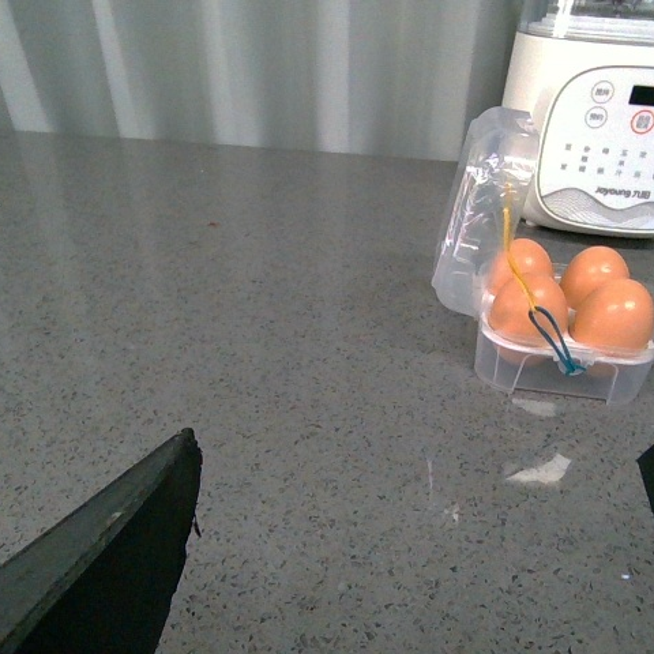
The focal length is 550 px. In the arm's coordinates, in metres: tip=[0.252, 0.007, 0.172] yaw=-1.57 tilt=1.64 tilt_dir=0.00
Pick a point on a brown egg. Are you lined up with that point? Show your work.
Brown egg: pixel (613, 320)
Where the gripper would land, going straight down: below the picture
Offset right in the picture ≈ 0.124 m
Offset up in the picture ≈ 0.184 m
Picture right, in the arm's axes = (cos(yaw), sin(yaw)) = (cos(-1.57), sin(-1.57)) = (0.001, -1.000)
Picture up, in the arm's axes = (-sin(yaw), cos(yaw)) = (1.000, 0.001)
Move = offset right · picture right + offset up · picture up = 0.124 · (0.001, -1.000) + 0.184 · (1.000, 0.001) = (0.184, -0.124) m
New position = tip + move = (0.252, 0.007) + (0.184, -0.124) = (0.436, -0.117) m
Length of the move = √(0.184² + (-0.124)²) = 0.222 m
Lined up (within 0.02 m)? 0.222 ≥ 0.02, so no
